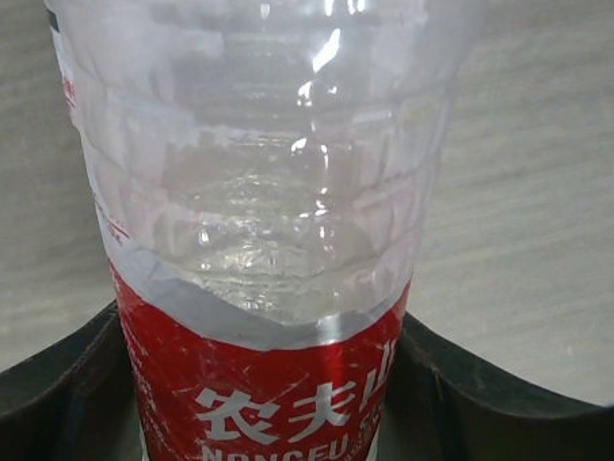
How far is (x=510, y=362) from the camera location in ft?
0.681

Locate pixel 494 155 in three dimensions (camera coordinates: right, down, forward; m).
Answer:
(0.052, -0.021, 0.151)

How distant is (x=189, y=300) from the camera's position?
2.95 inches

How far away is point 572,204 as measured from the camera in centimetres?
16.7

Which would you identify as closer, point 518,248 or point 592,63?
point 592,63

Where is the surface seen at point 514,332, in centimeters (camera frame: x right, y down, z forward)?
(7.5, 3.7, 19.8)

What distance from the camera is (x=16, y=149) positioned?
122mm

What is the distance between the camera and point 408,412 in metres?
0.098

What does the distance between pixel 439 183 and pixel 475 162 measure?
0.036ft

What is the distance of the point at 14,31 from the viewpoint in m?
0.108

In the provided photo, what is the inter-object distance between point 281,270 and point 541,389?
0.146 ft

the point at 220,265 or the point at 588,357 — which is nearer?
the point at 220,265

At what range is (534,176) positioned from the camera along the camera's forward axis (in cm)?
15.8

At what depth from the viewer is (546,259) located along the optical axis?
179mm

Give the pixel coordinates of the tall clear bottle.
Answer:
(256,246)

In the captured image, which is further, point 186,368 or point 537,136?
point 537,136

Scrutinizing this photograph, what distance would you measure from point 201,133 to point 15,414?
4.2cm
